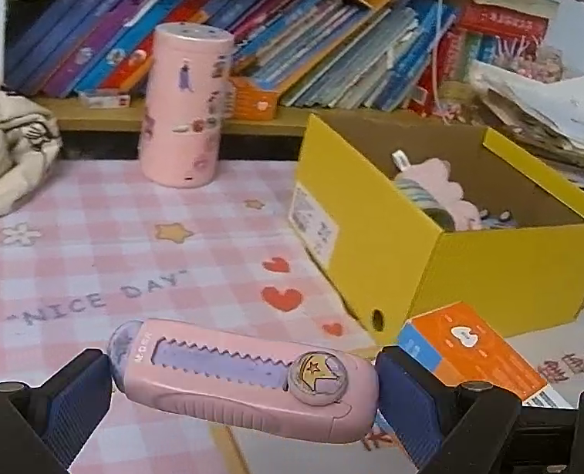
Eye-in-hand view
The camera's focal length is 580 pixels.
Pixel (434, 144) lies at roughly 24.4 in from the camera.
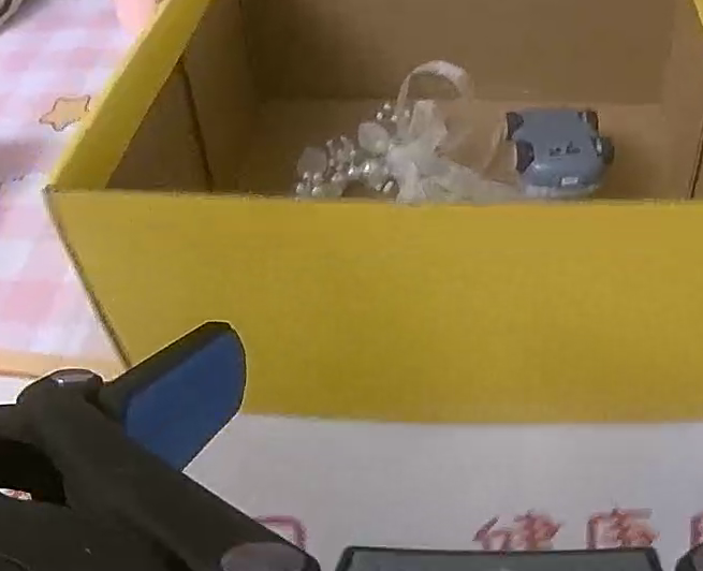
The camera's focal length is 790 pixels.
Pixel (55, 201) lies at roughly 9.7 in from the camera.
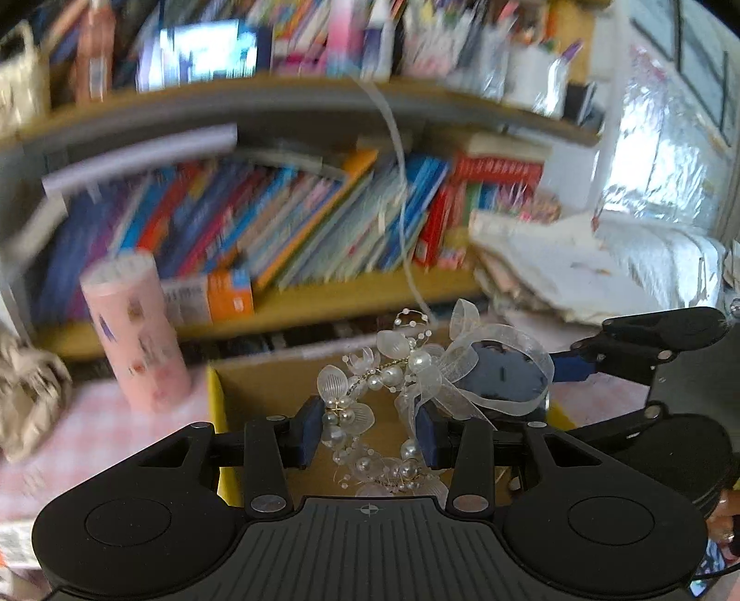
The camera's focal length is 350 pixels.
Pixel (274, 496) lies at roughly 2.5 in from the camera.
